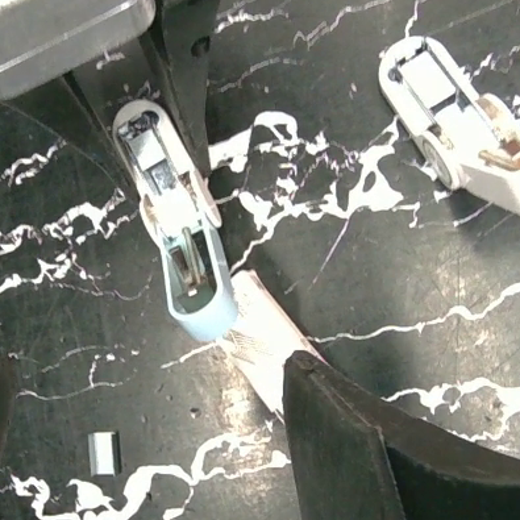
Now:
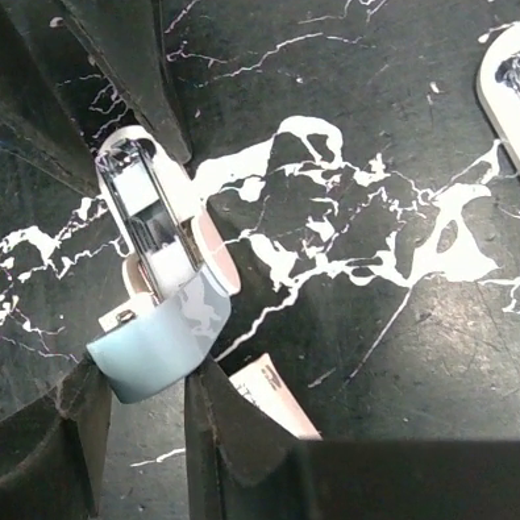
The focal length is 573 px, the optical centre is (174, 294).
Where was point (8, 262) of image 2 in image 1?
[68, 231]
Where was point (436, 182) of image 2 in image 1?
[359, 146]
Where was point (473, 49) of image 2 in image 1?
[375, 61]
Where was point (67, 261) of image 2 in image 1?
[112, 225]
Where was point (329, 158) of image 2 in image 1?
[289, 138]
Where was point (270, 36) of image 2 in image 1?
[245, 63]
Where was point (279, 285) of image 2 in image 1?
[260, 226]
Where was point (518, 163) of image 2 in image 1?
[408, 130]
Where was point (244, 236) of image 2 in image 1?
[234, 195]
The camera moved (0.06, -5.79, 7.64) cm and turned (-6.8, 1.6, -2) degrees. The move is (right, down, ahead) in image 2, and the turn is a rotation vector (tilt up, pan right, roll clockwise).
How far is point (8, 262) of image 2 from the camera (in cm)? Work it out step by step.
In image 1: (68, 231)
Lens distortion: small
Corrected for the turn = (68, 231) rotated by (6.8, -1.6, 2) degrees = (52, 156)
Shift in y = 156 - 262 = -106 px
Pixels from centre = 156 - 294 = -138 px
Depth = (focal length * move down - pixels from centre * move ahead) / shift = (573 * (-5.79) - (-138) * 7.64) / (-106) = (-3317.67 - (-1054.32)) / (-106) = -2263.35 / (-106) = 21.4 cm
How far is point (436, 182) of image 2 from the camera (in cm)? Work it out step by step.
In image 1: (359, 146)
Lens distortion: small
Corrected for the turn = (359, 146) rotated by (6.8, -1.6, 2) degrees = (355, 79)
Shift in y = 79 - 182 = -103 px
Pixels from centre = 79 - 294 = -215 px
Depth = (focal length * move down - pixels from centre * move ahead) / shift = (573 * (-5.79) - (-215) * 7.64) / (-103) = (-3317.67 - (-1642.6)) / (-103) = -1675.07 / (-103) = 16.3 cm
